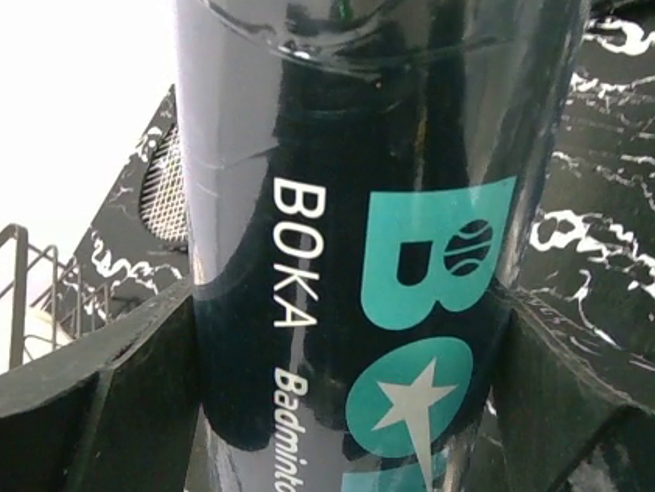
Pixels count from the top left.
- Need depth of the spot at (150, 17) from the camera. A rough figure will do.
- That's 27 inches.
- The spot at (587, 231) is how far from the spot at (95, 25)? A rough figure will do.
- roughly 22 inches
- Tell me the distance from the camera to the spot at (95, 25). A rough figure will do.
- I'd estimate 25 inches.
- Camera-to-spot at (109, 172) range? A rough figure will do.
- It's roughly 28 inches from the lens.
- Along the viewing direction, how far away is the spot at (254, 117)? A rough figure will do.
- The spot at (254, 117) sits about 3 inches away.
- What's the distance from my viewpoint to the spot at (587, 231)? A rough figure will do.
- I'd say 13 inches.
